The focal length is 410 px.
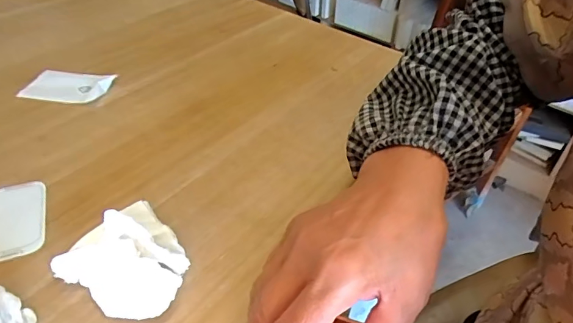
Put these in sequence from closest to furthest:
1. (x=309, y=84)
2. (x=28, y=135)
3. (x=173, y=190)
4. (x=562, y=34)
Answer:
(x=562, y=34), (x=173, y=190), (x=28, y=135), (x=309, y=84)

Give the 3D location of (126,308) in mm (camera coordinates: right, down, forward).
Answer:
(-103, 95, 271)

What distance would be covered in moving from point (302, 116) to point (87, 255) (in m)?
0.246

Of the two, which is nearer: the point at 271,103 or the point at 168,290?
the point at 168,290

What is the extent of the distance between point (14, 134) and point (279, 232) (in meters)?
0.282

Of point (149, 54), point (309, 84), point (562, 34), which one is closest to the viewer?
point (562, 34)

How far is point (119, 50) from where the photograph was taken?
0.548 meters

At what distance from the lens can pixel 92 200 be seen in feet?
1.166

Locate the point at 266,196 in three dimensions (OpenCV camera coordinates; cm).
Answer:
(-1.6, 3.0, 35.9)

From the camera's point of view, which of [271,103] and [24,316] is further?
[271,103]

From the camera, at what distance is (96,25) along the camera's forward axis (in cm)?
60.6

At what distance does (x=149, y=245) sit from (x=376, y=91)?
0.201 m

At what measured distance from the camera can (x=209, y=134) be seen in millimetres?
422

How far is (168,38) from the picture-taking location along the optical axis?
58.6cm

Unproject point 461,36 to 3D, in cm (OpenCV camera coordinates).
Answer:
(12.9, -9.1, 29.8)

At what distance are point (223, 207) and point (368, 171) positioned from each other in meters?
0.145

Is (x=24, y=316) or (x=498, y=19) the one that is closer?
(x=24, y=316)

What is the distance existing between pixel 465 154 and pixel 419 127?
0.033 m

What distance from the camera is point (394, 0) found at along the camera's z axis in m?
1.359

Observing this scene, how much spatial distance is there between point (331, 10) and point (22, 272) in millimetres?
1494

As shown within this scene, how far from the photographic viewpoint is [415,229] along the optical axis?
0.210m

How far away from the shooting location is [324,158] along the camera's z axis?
0.395 metres

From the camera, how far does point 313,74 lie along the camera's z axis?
20.17 inches
